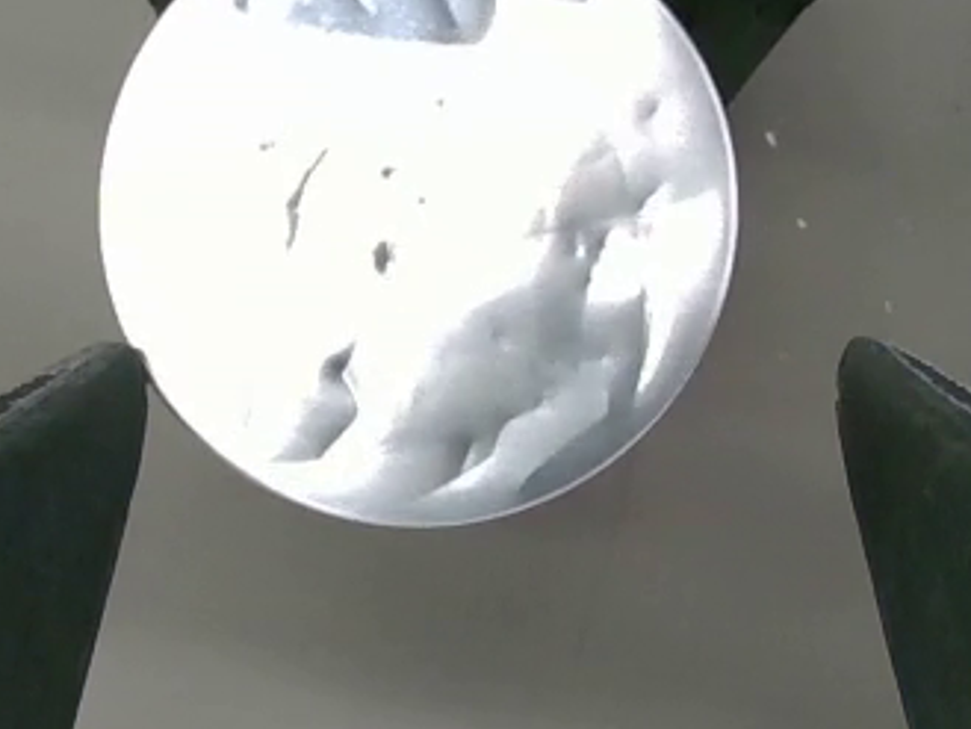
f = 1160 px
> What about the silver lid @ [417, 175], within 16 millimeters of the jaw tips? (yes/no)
No.
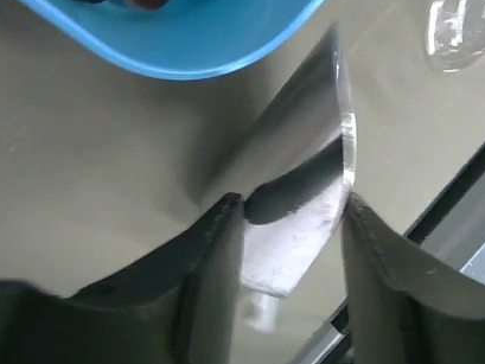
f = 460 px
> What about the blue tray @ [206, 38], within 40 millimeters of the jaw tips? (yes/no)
No.
